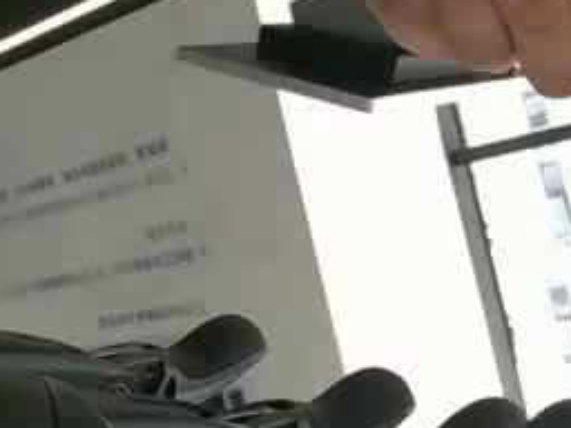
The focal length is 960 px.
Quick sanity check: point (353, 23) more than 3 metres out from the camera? no
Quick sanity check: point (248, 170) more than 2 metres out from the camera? yes
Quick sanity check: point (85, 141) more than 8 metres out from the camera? no
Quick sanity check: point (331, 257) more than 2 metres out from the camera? yes
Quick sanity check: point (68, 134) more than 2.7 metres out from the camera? yes
